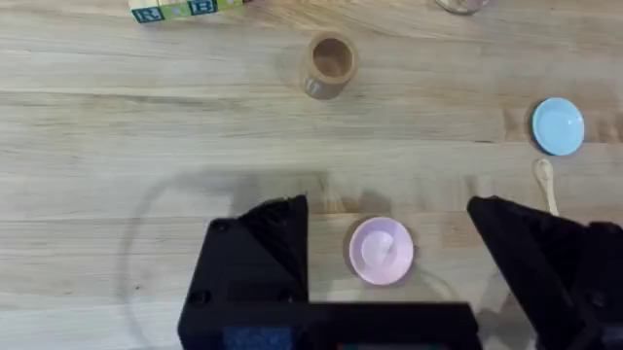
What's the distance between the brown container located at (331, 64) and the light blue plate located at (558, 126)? Roughly 32.6 cm.
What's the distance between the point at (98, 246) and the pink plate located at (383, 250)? Roughly 31.9 cm.
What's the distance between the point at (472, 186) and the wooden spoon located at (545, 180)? Roughly 10.8 cm.
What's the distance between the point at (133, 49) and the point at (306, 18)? Roughly 20.7 cm.
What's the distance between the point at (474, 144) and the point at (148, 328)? Roughly 45.0 cm.
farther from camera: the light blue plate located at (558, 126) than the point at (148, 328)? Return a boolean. True
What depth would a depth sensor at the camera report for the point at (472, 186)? Roughly 46.1 cm.
